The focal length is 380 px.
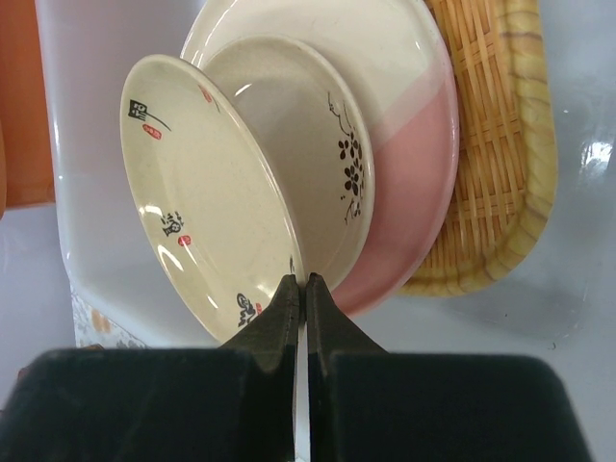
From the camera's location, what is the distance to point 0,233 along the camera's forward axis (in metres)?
0.649

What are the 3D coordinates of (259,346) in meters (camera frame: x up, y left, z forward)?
(-0.023, 0.010, 0.080)

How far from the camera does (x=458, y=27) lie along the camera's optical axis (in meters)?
0.151

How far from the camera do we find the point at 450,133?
15.3 centimetres

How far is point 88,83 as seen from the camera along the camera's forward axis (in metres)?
0.296

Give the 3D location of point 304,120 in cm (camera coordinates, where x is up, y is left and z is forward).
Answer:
(5.8, 0.2, 19.0)

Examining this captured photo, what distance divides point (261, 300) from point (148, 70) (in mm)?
119

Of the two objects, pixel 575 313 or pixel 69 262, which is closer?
pixel 575 313

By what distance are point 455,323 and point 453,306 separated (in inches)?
0.49

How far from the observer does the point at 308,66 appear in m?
0.176

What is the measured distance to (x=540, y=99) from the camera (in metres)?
0.137

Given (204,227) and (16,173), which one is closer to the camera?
(204,227)

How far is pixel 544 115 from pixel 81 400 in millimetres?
161

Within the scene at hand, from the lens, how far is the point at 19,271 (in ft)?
2.236

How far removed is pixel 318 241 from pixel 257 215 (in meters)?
0.039

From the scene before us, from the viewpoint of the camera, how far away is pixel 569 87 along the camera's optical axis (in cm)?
17.8

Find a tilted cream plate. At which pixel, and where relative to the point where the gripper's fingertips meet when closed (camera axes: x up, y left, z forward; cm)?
(212,192), offset (4.1, 4.8, 4.6)

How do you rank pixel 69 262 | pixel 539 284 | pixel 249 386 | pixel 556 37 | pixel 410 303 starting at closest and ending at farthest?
pixel 249 386 → pixel 556 37 → pixel 539 284 → pixel 410 303 → pixel 69 262
